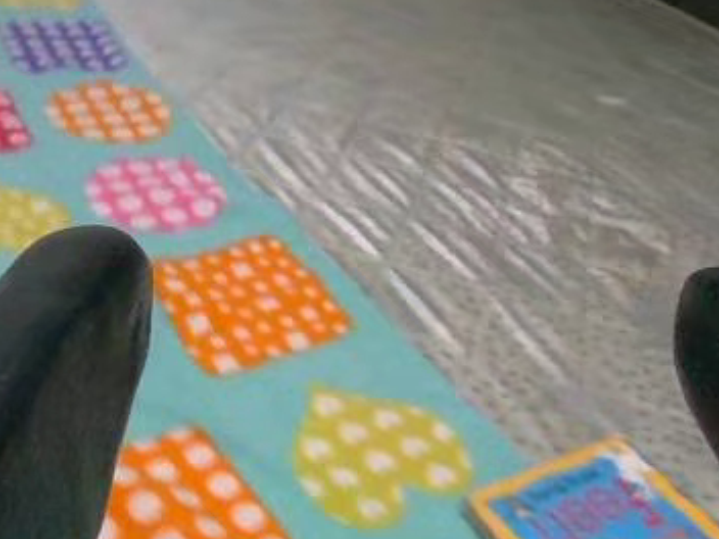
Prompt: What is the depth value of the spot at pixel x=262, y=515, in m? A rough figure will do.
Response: ~0.49 m

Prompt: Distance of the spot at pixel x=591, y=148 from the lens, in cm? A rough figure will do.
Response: ~105 cm

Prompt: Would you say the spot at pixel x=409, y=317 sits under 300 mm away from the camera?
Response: no

